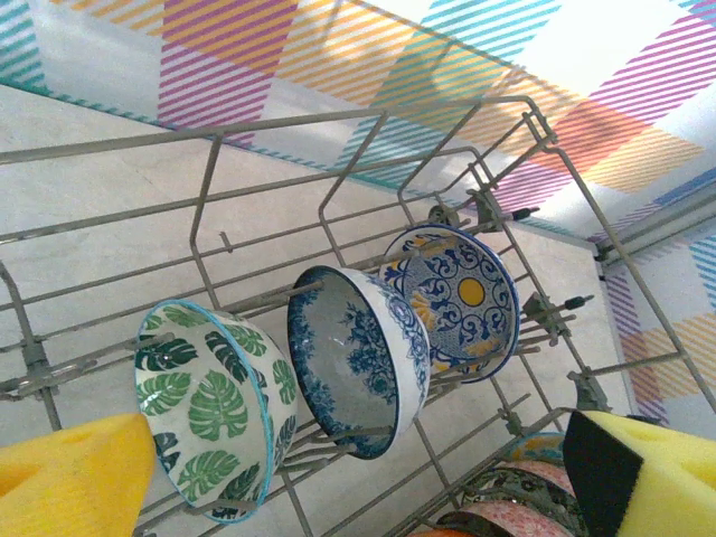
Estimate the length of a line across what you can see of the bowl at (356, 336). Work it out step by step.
Real span ≈ 11.0 cm
Edges: (359, 271), (359, 457)
Span in the image = 457 - 271 = 186 px
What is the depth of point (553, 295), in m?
0.514
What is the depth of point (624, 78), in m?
0.371
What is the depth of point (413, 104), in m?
0.390
